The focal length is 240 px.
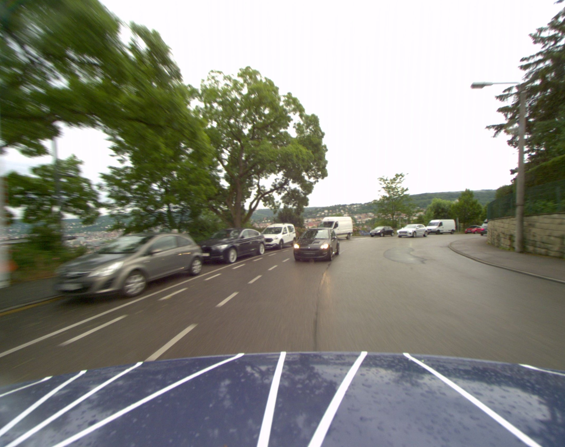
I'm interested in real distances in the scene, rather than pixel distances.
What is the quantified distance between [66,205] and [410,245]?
21.4 meters

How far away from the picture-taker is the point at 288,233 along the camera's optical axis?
17.6 meters

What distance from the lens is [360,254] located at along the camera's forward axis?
12.2 m

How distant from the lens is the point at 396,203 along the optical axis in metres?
44.1

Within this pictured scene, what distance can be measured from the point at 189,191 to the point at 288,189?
15.9 metres

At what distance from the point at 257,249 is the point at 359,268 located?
5.86 m

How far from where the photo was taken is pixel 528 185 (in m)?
12.5

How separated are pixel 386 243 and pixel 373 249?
5.09 meters

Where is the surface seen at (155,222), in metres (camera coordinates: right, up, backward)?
(-8.08, 0.03, -15.27)

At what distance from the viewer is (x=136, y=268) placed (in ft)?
18.5

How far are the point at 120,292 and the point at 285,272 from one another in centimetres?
483

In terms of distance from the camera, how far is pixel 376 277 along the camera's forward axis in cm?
737

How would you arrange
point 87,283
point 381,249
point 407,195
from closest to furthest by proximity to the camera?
point 87,283 → point 381,249 → point 407,195

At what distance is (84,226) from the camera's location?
14.0 meters

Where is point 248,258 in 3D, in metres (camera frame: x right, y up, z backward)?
(-1.85, -1.90, -12.71)

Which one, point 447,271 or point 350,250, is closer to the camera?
point 447,271

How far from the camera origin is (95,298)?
486cm

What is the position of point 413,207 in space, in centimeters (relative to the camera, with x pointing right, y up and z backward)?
(2359, 280, -4321)

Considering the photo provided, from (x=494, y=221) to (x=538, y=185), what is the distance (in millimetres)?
5903

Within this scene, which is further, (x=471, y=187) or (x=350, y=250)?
(x=471, y=187)

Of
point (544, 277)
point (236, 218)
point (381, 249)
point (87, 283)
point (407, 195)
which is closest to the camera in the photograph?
point (87, 283)

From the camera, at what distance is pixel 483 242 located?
1764cm

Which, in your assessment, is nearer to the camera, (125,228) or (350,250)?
(350,250)
